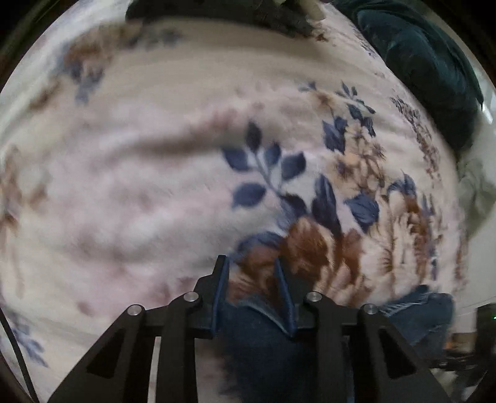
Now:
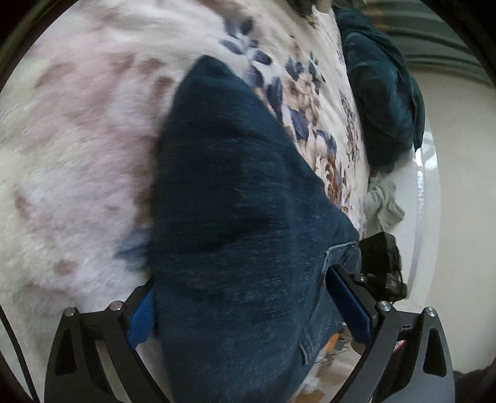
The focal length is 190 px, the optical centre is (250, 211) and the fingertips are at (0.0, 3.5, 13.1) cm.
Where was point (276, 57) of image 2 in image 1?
[308, 140]
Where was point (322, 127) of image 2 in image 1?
[392, 179]
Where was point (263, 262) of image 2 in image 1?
out of view
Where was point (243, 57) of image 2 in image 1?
[269, 196]
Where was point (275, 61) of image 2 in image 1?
[309, 150]
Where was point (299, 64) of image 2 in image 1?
[339, 119]
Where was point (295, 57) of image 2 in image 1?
[330, 115]
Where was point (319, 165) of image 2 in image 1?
[398, 232]
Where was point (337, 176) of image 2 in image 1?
[423, 216]
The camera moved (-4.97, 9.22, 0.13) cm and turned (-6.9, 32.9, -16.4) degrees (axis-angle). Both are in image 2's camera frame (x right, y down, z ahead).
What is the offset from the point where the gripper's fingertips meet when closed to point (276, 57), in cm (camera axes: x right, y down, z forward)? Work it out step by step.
Match in image 1: (308, 140)
Lens distortion: too large to triangulate
Depth ~ 15.7 cm
Right of the camera ~ 3.0 cm
Down from the camera ~ -17.0 cm
From the fingertips = (right, down, depth) - fingertips = (3.0, -17.0, 15.7) - (0.0, 3.5, 13.1) = (3.0, -20.5, 2.6) cm
Between the fingers? no
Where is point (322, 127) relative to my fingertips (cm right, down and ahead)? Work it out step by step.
Match in image 1: (392, 179)
Lens distortion: too large to triangulate
Depth ~ 24.7 cm
Right of the camera ~ 10.7 cm
Down from the camera ~ -12.3 cm
From the fingertips = (right, down, depth) - fingertips = (10.7, -12.3, 24.7) - (0.0, 3.5, 13.1) = (10.7, -15.8, 11.6) cm
Between the fingers? no
